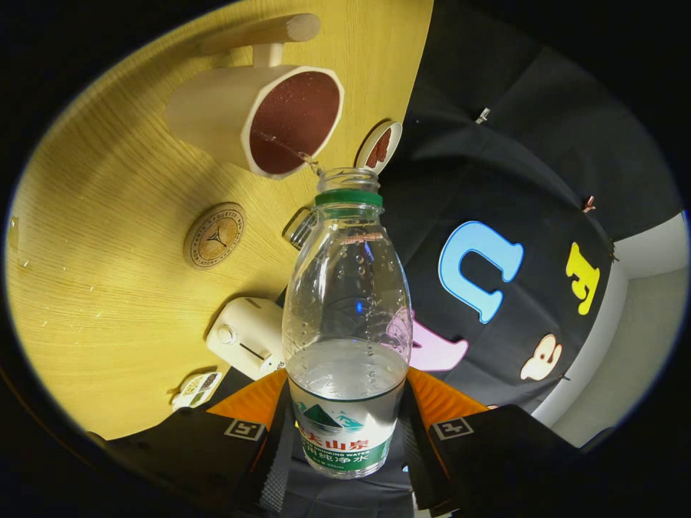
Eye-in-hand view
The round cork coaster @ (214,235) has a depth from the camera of 269 millimeters.
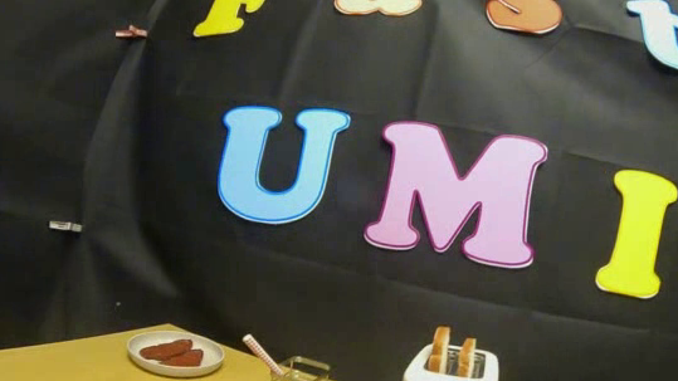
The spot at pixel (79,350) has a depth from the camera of 664 millimeters.
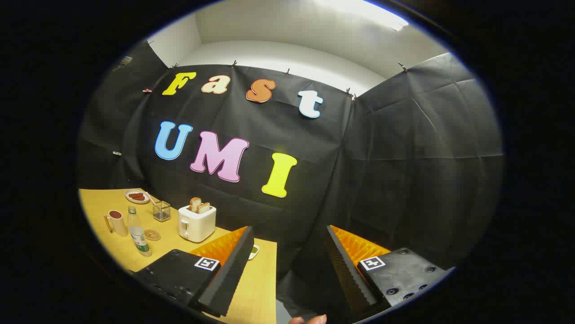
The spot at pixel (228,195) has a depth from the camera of 851 millimeters.
